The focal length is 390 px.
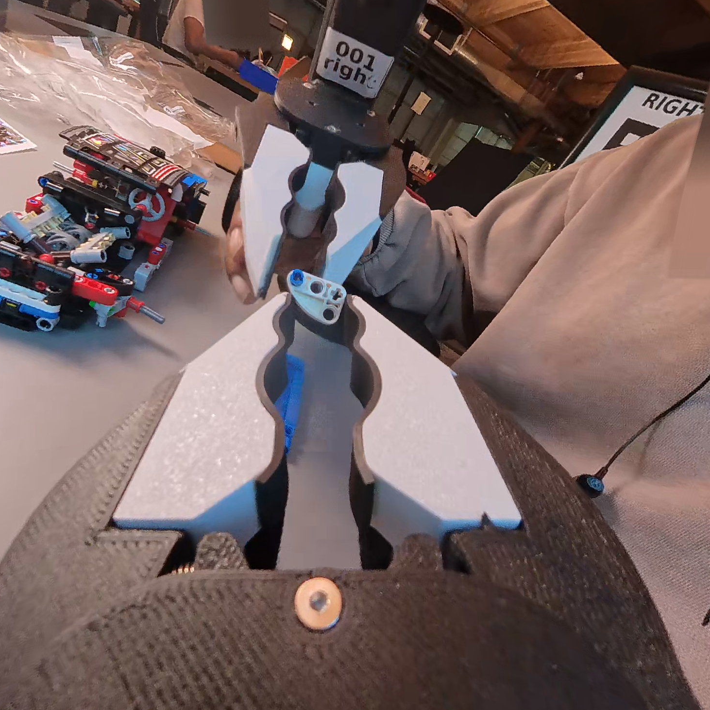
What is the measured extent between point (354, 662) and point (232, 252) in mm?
185

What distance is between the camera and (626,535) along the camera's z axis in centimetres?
20.7

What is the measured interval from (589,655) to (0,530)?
16.4cm

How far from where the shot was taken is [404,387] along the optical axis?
0.307 ft

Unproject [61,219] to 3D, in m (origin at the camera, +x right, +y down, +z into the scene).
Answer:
(-0.177, -0.082, 0.216)

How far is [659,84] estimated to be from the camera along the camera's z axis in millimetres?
639

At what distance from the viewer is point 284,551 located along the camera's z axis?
17.5 centimetres

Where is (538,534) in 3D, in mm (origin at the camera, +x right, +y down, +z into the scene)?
(28, 28, 67)

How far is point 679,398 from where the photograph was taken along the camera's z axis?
21.9cm

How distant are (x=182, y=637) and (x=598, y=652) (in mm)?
52

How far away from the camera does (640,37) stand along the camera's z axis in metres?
3.639

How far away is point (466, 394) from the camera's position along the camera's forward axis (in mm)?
93

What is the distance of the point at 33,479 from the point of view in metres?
0.139

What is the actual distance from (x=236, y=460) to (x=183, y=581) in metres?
0.024

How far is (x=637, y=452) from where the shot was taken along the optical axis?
223 millimetres

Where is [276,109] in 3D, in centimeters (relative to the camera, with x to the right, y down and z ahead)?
(-4.4, -13.5, 20.4)

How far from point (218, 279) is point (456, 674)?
1.069ft

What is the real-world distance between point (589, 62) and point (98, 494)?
624.5cm
